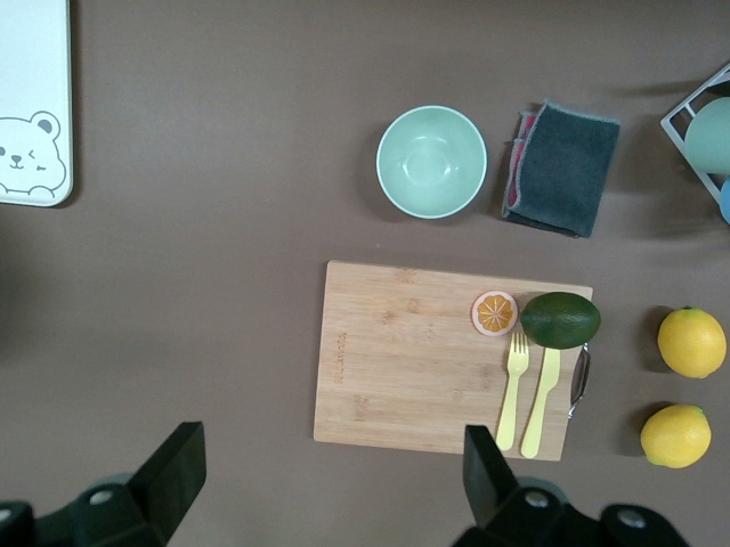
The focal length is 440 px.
The distance between the lens and pixel <390, 310> is fifty-five centimetres.
Measured point to point, pixel <381, 40> and pixel <565, 488> are sixty-three centimetres apart.
From where the picture was taken, pixel <565, 488> is about sixty centimetres away.
A string stretched from pixel <390, 310> to pixel <371, 237> would measure nine centimetres.
Relative to the camera, pixel <646, 172> sits at a depth of fifty-three centimetres.
